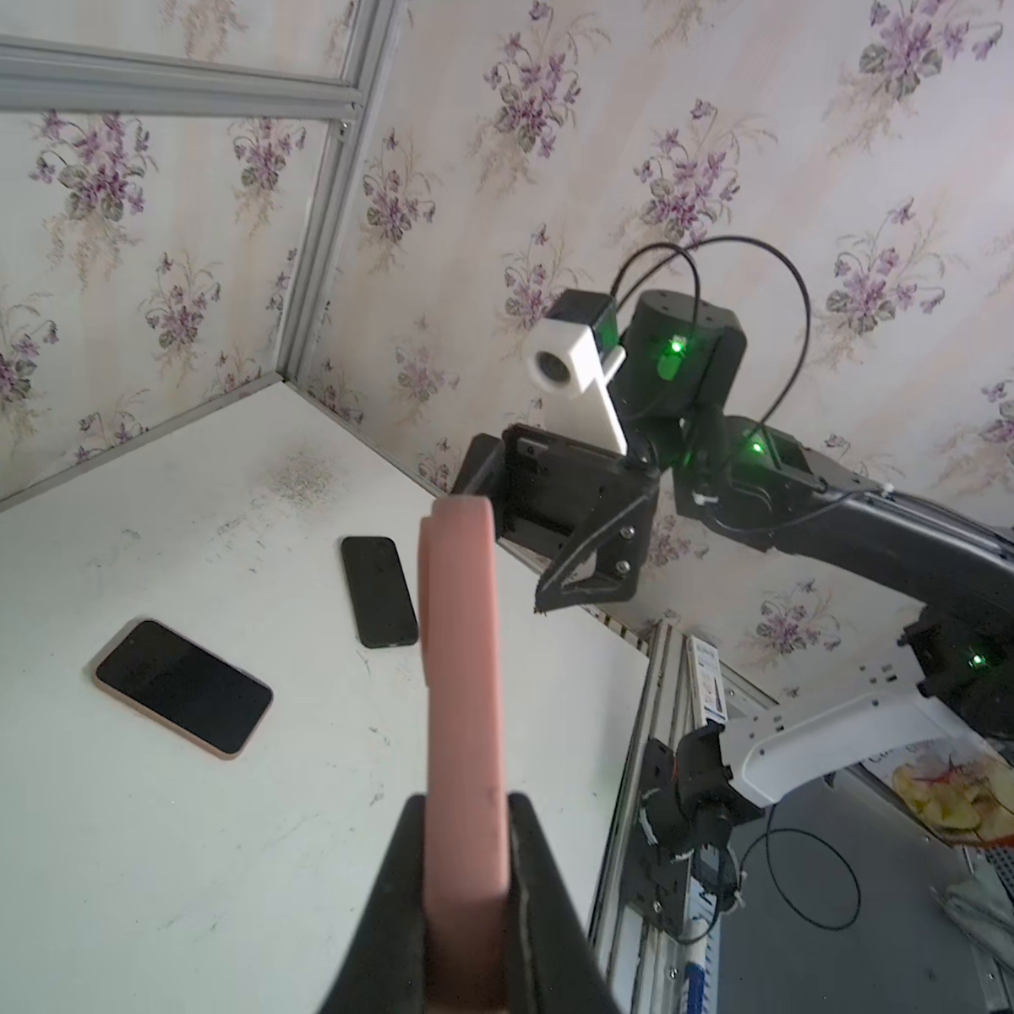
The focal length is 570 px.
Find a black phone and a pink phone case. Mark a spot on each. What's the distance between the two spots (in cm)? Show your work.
Black phone: at (383, 607), depth ≈ 69.7 cm
Pink phone case: at (467, 818), depth ≈ 7.5 cm
Difference across the image ≈ 13.6 cm
Depth difference = 69.7 - 7.5 = 62.2 cm
Distance = √(difference across the image² + depth difference²) = √(13.6² + 62.2²) = 63.7 cm
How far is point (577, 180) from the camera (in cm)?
71.0
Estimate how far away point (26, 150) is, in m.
0.486
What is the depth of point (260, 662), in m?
0.592
